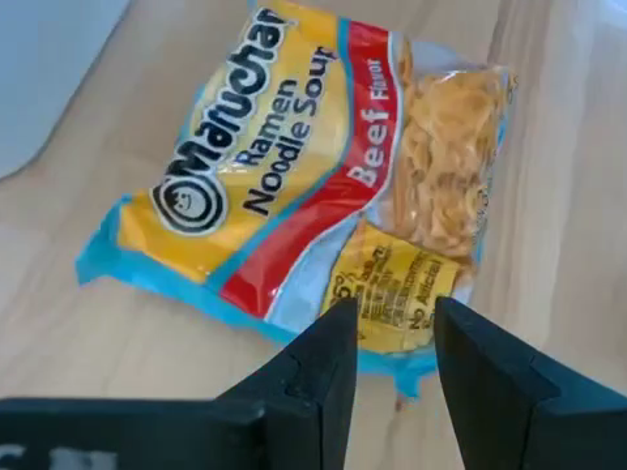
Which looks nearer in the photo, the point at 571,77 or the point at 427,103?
the point at 427,103

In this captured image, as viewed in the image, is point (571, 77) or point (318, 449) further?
point (571, 77)

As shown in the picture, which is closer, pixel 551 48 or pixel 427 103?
pixel 427 103

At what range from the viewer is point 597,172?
169mm

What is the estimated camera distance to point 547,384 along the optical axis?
0.06 metres

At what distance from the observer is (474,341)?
0.08 metres

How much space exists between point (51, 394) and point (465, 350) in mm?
142

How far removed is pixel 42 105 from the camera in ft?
0.61

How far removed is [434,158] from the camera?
5.66 inches

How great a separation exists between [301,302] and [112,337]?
7.4 centimetres

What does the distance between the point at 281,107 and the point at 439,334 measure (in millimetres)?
95

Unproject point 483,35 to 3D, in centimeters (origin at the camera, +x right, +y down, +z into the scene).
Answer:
(8.0, -9.4, 19.2)

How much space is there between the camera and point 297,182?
14.1 cm

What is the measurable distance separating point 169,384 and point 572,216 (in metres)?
0.17

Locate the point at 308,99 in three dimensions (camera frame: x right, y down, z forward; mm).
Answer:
(-1, -47, 149)

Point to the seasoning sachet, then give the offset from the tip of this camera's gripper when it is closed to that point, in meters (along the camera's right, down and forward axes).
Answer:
[384, 287], offset (0.001, -0.004, 0.023)

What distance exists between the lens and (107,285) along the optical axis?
16.3cm

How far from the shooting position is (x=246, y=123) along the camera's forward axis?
0.15 meters
